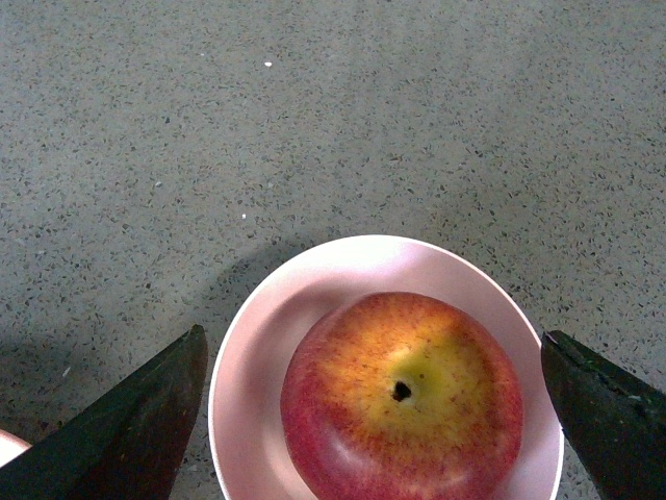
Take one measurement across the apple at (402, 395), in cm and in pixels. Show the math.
Physical span ≈ 6.9 cm
Edge pixels: (280, 395), (520, 395)
Span in pixels = 520 - 280 = 240 px
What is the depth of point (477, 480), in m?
0.10
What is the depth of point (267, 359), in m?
0.17
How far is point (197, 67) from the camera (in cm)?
26.0
